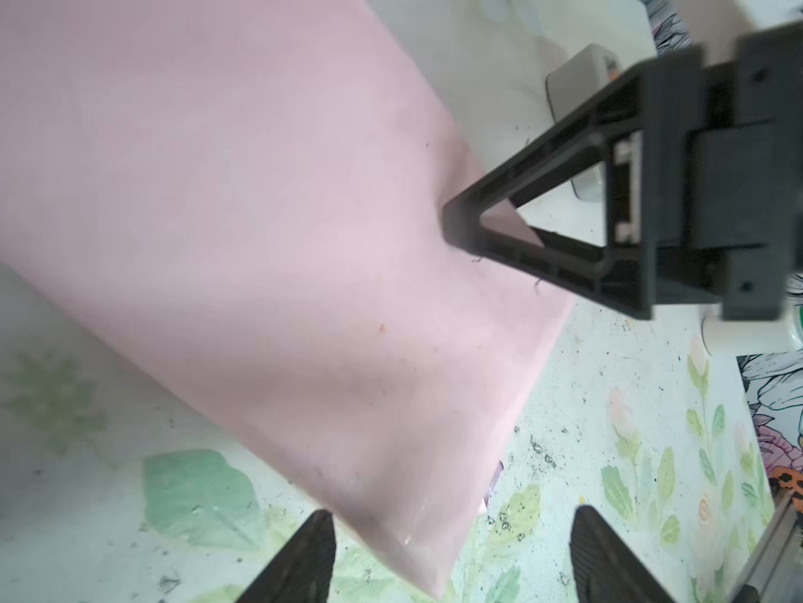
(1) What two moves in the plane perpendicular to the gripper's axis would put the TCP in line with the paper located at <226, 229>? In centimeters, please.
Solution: left: 6.8 / up: 5.9
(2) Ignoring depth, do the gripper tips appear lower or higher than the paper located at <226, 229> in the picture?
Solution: lower
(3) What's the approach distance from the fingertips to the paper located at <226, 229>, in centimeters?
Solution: 5.2
